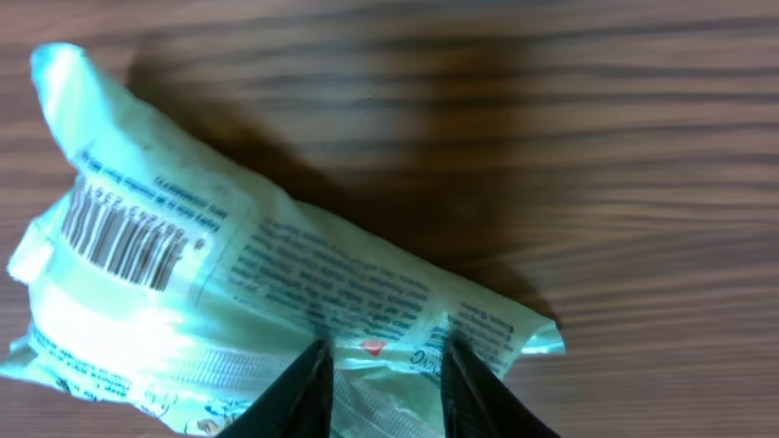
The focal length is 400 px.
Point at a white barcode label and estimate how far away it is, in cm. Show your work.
Location: (119, 236)
Edges: (68, 212), (174, 264)
Size in the image = sqrt((174 - 68)^2 + (264 - 212)^2) = 118 px
Actual size: about 2.4 cm
Depth = focal length * actual size / size in the image = 400 * 2.4 / 118 = 8.1 cm
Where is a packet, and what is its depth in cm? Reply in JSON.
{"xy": [190, 273], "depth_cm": 8.4}
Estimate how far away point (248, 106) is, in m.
0.10
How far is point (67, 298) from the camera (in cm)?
8.4
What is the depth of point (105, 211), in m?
0.08
